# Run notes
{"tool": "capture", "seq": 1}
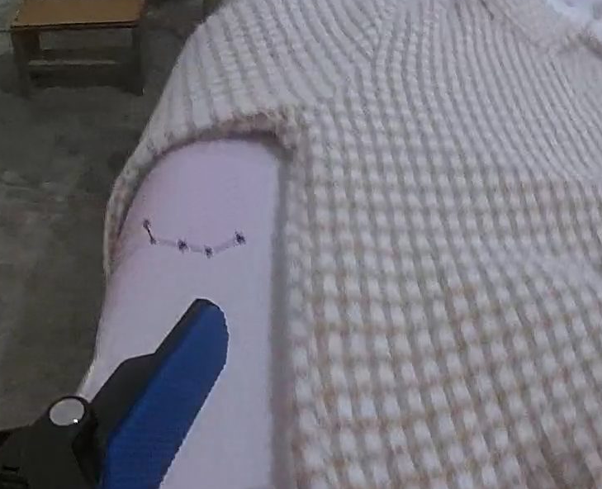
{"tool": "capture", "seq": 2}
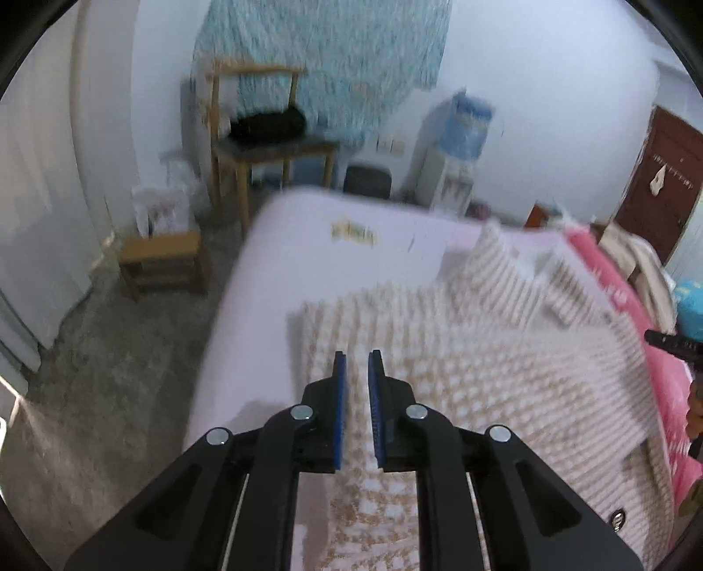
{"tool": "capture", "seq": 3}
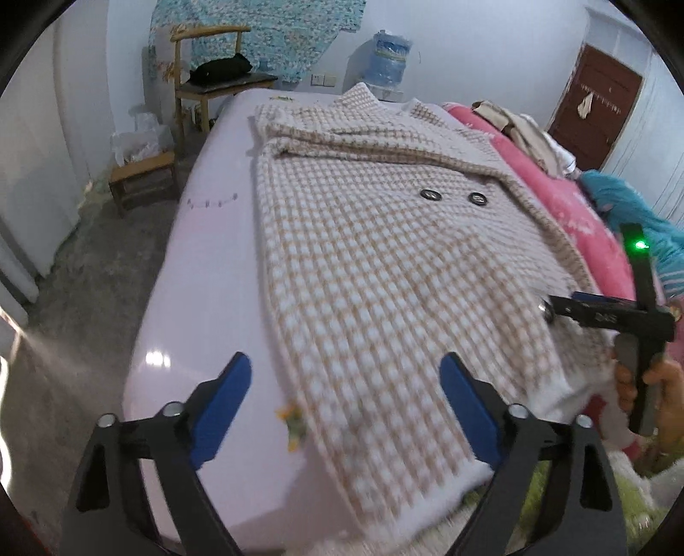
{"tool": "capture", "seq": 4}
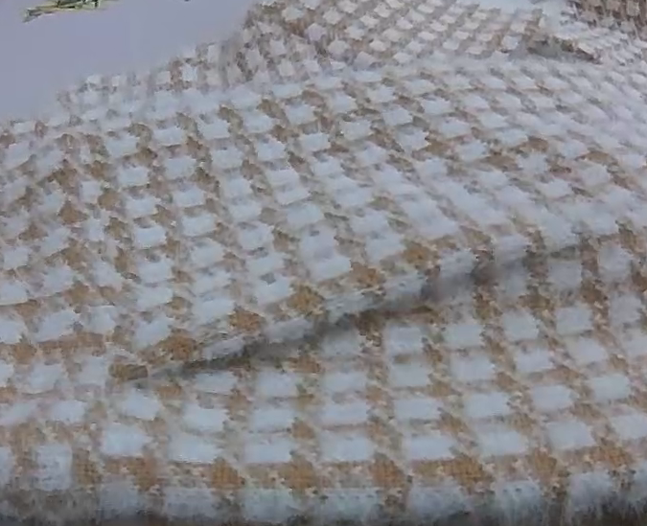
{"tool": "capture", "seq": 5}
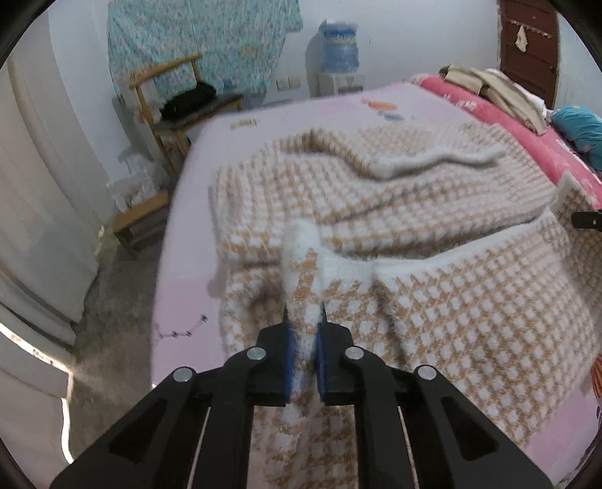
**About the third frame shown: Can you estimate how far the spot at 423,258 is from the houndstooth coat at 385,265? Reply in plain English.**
roughly 1.3 inches

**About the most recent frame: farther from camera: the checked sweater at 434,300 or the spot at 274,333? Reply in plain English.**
Farther: the checked sweater at 434,300

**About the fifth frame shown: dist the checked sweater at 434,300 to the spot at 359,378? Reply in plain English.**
Close to 3.8 inches.

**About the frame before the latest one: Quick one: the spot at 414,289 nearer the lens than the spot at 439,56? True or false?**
True.

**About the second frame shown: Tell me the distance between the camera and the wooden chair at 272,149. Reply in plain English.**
Roughly 30.5 inches from the viewpoint.

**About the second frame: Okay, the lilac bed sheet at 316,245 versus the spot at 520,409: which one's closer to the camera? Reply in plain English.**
The spot at 520,409, by the look of it.

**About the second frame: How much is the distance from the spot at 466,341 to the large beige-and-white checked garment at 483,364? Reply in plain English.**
About 0.9 inches, straight-line.

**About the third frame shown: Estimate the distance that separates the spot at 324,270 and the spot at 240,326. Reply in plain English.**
Looks like 2.8 inches.

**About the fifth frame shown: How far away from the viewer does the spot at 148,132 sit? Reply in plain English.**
It's about 45.5 inches away.

